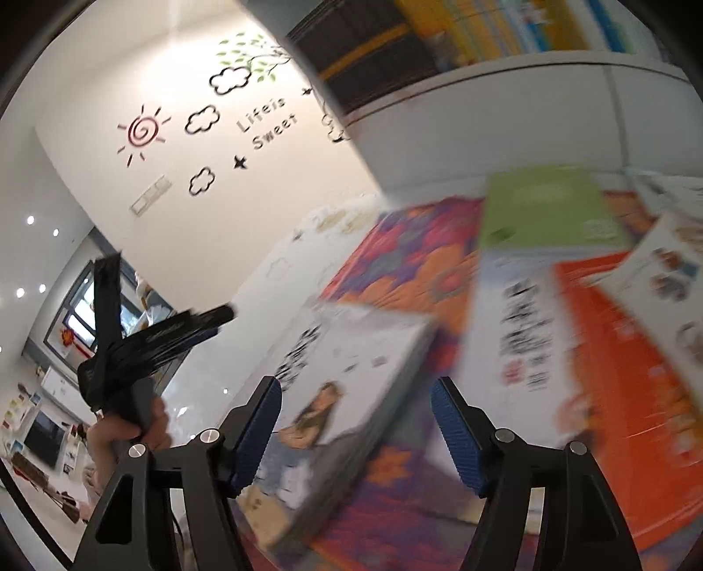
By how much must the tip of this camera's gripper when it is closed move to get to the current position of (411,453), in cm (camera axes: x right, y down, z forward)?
(3.7, 5.9, 3.3)

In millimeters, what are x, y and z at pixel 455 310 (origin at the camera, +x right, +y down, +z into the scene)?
(88, -1, 226)

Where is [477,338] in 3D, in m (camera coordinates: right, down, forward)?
(0.092, 0.020, 0.189)

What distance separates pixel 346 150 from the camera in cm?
180.6

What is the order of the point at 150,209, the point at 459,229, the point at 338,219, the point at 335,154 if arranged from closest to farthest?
1. the point at 459,229
2. the point at 338,219
3. the point at 150,209
4. the point at 335,154

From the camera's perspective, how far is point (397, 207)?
453 millimetres

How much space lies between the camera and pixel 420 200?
42.3cm

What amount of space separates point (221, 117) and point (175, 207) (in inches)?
24.36

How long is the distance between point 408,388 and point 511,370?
0.259 ft

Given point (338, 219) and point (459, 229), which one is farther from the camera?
point (338, 219)

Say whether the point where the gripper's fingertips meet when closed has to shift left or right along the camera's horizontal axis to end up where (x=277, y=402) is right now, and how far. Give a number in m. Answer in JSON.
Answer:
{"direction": "left", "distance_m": 0.033}

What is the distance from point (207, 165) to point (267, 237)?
58.0cm

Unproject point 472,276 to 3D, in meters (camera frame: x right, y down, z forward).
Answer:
(0.111, -0.033, 0.239)

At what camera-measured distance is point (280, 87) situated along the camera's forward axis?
132.3 cm

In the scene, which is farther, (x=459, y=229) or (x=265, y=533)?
(x=459, y=229)

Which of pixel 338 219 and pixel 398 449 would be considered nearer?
pixel 398 449

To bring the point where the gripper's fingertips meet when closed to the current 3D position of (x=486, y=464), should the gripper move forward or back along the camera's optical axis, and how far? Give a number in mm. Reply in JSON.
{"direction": "back", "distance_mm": 66}

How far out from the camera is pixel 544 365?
14.8 centimetres

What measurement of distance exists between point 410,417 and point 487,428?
116 mm

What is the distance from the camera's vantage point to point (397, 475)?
15.6 centimetres

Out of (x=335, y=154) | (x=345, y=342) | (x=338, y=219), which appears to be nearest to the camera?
(x=345, y=342)

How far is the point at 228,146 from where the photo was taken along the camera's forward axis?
1.234 m

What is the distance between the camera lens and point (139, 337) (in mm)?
161

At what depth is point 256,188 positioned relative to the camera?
1404 millimetres

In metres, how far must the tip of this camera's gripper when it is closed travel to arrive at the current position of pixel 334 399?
0.080

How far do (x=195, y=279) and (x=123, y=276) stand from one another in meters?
1.969

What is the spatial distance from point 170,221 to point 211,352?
1.079 metres
